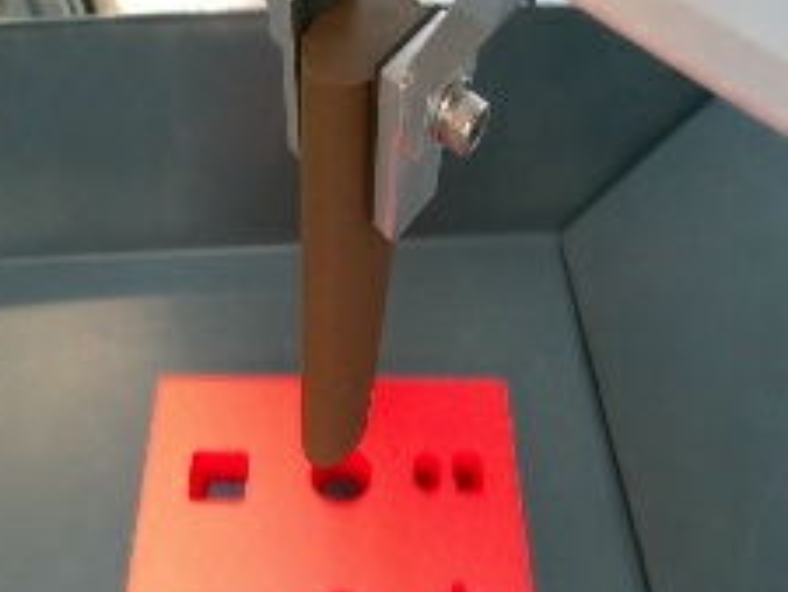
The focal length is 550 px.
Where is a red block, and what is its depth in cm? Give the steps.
Position in the image: (243, 548)
Opposite edges: (134, 551), (527, 551)
Apparent size = 527 − 134 = 393 px
True size ≈ 22.7 cm
Depth = focal length × true size ÷ apparent size = 550 × 22.7 ÷ 393 = 31.8 cm
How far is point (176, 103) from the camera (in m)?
0.39
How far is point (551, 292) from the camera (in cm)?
44.8
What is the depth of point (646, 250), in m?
0.40
